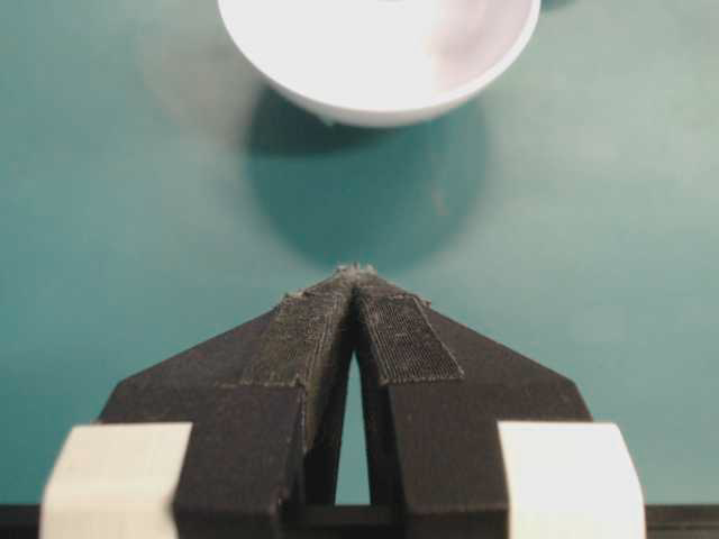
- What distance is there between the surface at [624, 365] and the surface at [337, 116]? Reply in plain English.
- distance from the surface at [624, 365] to the surface at [337, 116] is roughly 5.2 inches
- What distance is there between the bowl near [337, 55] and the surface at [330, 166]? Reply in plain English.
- distance from the bowl near [337, 55] to the surface at [330, 166] is roughly 2.1 inches
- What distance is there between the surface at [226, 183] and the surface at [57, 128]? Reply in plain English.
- distance from the surface at [226, 183] to the surface at [57, 128] is roughly 3.2 inches
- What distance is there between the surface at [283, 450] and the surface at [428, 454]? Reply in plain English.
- distance from the surface at [283, 450] to the surface at [428, 454] is roughly 0.6 inches
